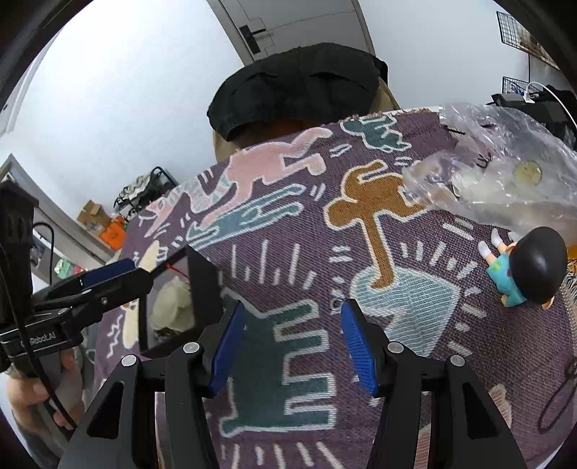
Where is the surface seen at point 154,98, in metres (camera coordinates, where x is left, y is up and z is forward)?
(1.001, 1.092, 1.106)

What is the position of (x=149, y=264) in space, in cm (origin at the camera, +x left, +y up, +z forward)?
(28.4, -3.1, 37.5)

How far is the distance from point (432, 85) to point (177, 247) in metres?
1.22

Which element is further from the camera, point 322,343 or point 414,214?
point 414,214

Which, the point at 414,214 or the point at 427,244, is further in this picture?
the point at 414,214

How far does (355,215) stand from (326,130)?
0.20m

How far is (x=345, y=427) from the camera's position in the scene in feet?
0.46

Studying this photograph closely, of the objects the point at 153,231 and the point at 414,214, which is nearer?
the point at 414,214

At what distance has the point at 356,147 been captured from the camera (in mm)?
329

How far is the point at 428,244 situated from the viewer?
0.681 feet

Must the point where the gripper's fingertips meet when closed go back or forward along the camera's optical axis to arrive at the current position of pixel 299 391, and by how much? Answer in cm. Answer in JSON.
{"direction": "forward", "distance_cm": 4.8}

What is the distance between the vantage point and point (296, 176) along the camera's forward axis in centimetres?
34.5

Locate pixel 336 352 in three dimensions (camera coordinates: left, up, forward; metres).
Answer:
(-0.041, -0.096, 0.188)

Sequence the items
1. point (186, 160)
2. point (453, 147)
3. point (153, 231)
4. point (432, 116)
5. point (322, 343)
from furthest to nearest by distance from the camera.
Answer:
point (186, 160) → point (153, 231) → point (432, 116) → point (453, 147) → point (322, 343)

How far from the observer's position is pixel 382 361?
0.07m

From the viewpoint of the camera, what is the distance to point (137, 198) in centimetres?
158.7

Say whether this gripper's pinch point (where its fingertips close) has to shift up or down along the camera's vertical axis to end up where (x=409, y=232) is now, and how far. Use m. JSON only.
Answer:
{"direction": "up", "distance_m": 0.054}

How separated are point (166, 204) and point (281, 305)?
0.39 metres

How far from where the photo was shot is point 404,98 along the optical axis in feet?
3.39

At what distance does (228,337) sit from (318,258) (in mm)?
176

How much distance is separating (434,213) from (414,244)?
52mm

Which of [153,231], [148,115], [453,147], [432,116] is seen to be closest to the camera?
[453,147]

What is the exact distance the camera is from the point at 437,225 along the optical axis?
0.702 feet

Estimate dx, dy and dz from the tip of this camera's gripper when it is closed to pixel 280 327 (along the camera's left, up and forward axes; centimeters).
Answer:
(1.3, -4.5, 9.2)

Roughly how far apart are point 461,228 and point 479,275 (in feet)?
0.20

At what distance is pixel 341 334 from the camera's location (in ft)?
0.64

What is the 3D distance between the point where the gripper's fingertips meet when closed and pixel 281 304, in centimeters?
10.9
